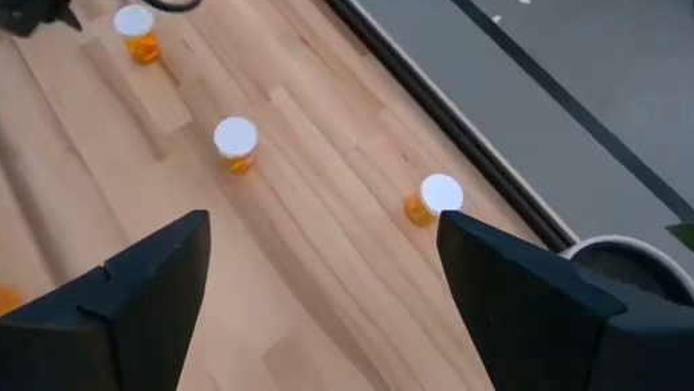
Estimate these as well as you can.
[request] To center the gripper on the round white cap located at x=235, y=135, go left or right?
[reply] The round white cap located at x=235, y=135? left.
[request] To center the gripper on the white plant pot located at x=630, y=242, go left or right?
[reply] The white plant pot located at x=630, y=242? right.
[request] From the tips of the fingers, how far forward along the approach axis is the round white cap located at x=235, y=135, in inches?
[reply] 13.6 inches or so.
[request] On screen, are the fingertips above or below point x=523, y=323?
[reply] The fingertips appear above point x=523, y=323 in the photo.
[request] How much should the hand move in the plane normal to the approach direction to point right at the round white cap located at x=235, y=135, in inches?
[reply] It's 2.7 inches left and 3.6 inches down.
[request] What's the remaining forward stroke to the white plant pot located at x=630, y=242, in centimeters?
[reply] 22.6 centimeters ahead.
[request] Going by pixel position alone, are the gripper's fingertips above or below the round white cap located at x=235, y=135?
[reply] In the image, the gripper's fingertips are below the round white cap located at x=235, y=135.
